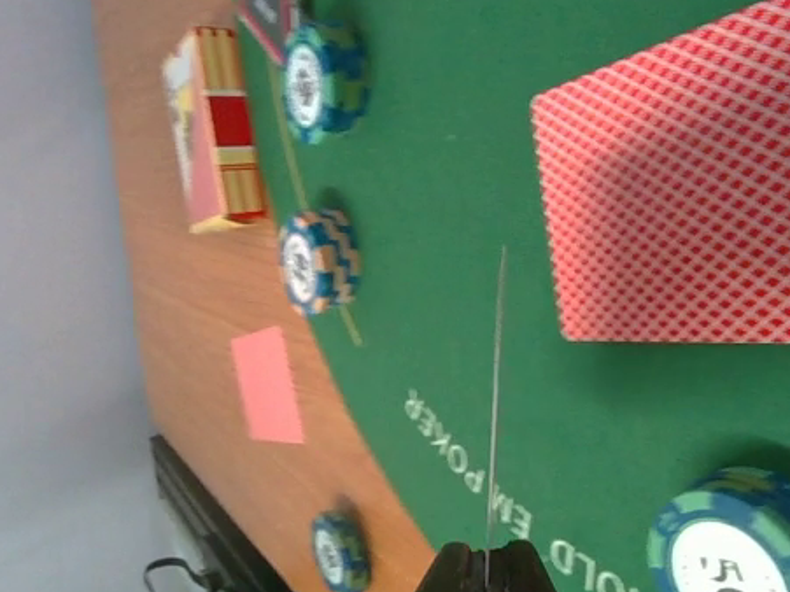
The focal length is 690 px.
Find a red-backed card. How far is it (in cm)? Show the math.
Pixel: (734, 188)
Endpoints: (719, 22), (743, 341)
Apparent span = √((743 − 719)² + (341 − 22)²) = 320 px
Actual span ≈ 6.3 cm
Distance from the camera = focal length × actual span / apparent span = 690 × 6.3 / 320 = 13.6 cm
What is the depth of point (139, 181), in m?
0.54
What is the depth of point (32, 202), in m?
0.63
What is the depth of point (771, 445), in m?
0.14
